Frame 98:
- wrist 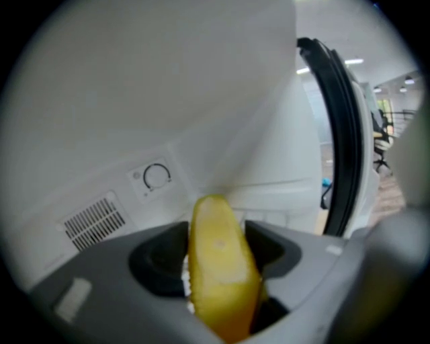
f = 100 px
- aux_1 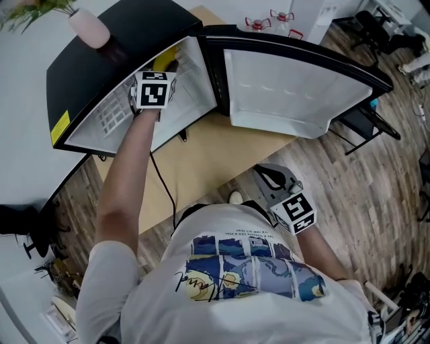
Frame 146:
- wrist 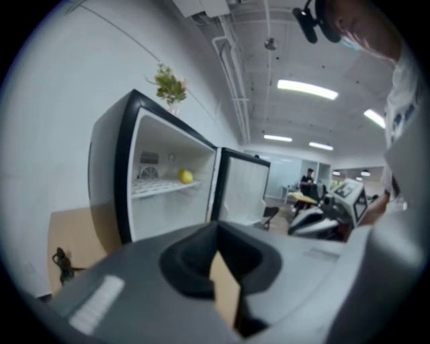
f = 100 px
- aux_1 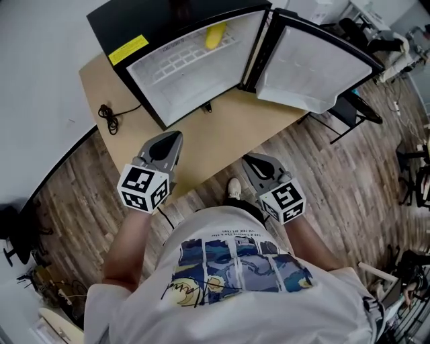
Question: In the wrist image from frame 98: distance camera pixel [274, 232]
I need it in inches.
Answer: Roughly 2.3in

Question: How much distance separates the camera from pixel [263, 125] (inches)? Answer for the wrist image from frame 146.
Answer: Roughly 169.5in

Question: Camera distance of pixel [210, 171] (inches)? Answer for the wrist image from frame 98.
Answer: Roughly 6.4in

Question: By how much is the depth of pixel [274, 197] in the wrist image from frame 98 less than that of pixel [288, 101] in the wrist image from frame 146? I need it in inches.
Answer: 88.9in

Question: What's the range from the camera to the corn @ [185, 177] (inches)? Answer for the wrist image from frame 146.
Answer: Roughly 14.5in

